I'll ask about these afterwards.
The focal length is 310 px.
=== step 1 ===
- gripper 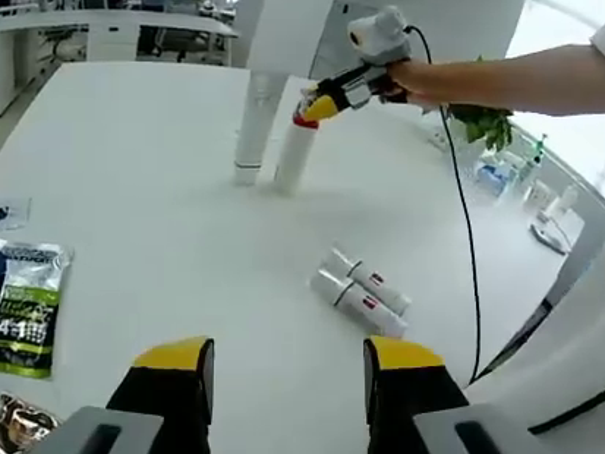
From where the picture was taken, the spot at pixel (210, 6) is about 373 cm away.
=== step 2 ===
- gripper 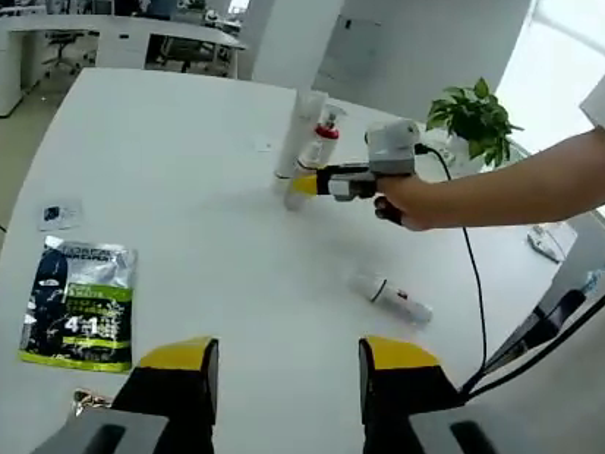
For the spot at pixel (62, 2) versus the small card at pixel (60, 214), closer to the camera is the small card at pixel (60, 214).
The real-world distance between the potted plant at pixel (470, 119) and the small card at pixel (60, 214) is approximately 122 cm.
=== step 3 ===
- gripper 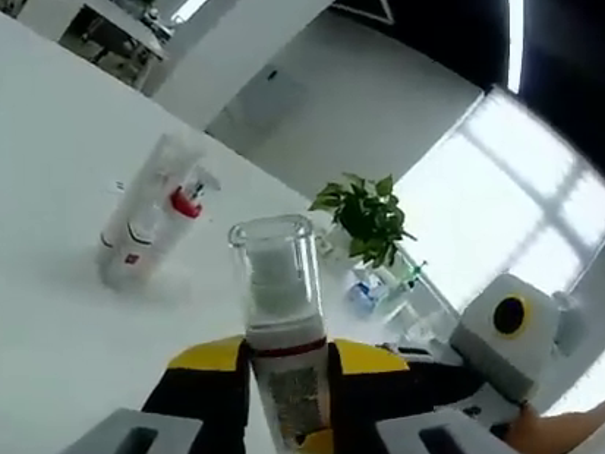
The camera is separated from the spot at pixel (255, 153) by 321 cm.
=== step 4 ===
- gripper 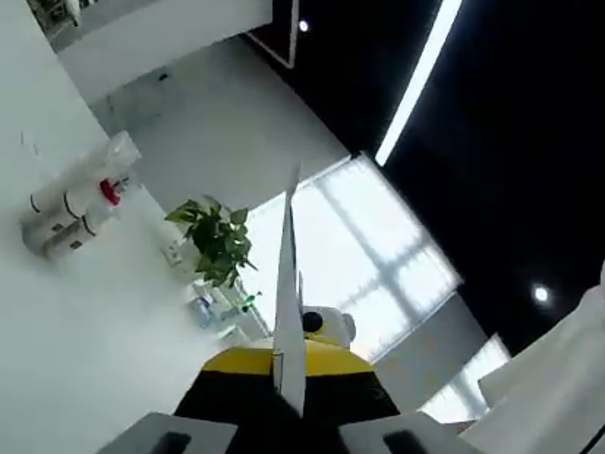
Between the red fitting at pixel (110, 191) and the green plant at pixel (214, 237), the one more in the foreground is the red fitting.
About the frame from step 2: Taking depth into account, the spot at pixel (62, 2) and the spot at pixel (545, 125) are 641 cm apart.
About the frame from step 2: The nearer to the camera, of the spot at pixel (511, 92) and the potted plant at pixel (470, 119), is the potted plant at pixel (470, 119).
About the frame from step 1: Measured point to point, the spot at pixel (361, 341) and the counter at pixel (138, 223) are 29 cm apart.
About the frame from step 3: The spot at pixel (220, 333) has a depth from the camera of 41 cm.
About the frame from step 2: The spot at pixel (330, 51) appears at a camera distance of 321 cm.
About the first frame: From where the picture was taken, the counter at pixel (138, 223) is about 34 cm away.
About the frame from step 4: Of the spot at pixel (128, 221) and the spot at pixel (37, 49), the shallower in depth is the spot at pixel (37, 49).
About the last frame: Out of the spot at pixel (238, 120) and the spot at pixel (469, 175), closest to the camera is the spot at pixel (469, 175).
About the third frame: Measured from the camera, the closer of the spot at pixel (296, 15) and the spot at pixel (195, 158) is the spot at pixel (195, 158).
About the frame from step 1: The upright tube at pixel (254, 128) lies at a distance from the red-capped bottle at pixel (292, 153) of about 7 cm.
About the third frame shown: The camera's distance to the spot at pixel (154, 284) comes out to 37 cm.
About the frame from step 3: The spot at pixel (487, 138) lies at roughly 227 cm from the camera.
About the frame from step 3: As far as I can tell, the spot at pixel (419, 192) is 246 cm from the camera.
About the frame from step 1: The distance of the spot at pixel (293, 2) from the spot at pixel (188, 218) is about 268 cm.
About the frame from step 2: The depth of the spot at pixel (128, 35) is 160 cm.
